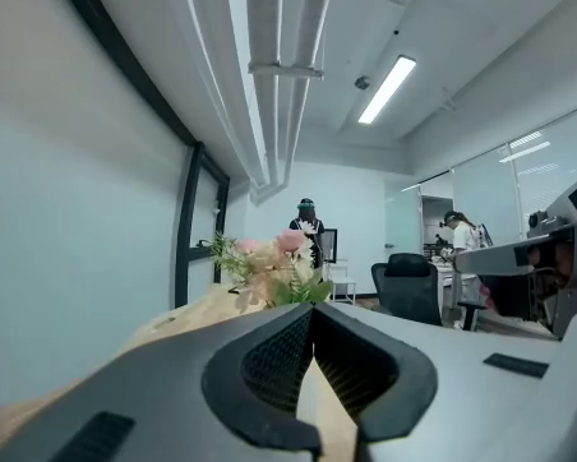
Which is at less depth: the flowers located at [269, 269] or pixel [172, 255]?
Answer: The flowers located at [269, 269].
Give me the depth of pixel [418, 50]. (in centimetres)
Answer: About 140.6 cm.
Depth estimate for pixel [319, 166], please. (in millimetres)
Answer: About 3337 mm.
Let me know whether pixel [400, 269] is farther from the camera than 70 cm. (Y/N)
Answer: Y.
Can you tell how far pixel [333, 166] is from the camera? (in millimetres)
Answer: About 3346 mm.
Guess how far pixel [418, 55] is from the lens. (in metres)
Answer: About 1.475 m.
